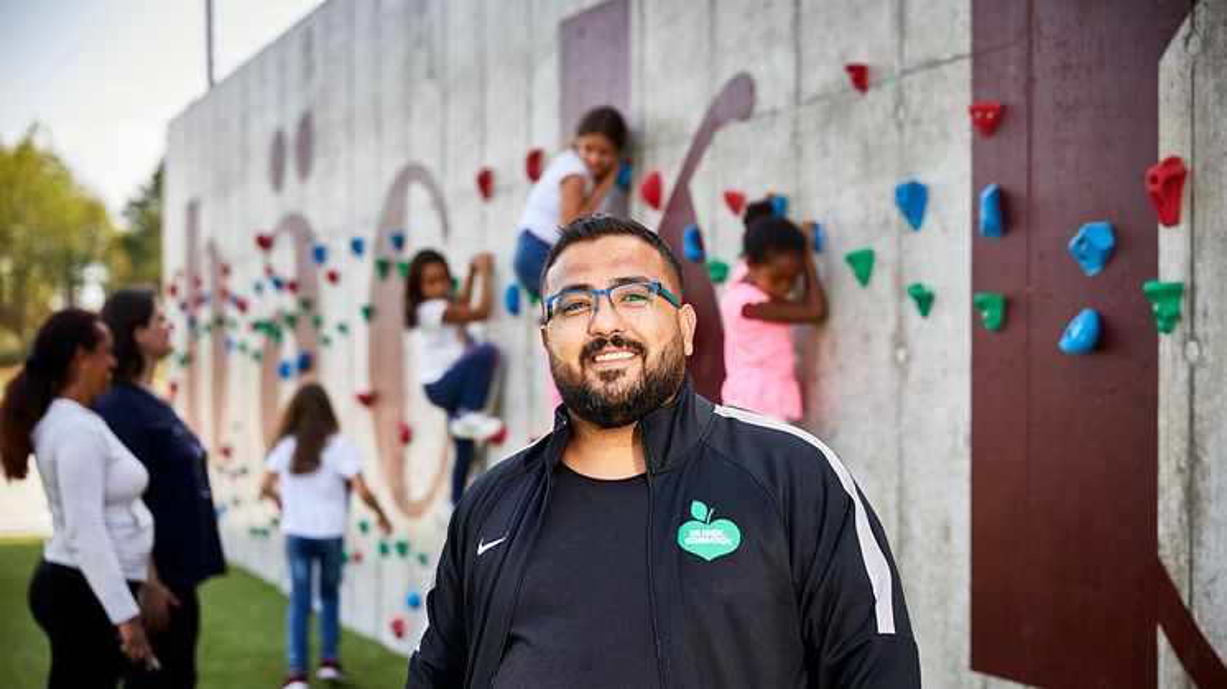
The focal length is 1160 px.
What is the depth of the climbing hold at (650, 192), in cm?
527.3
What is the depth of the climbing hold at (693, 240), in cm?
502.3
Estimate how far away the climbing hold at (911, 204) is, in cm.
396.9
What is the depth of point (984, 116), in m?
3.713
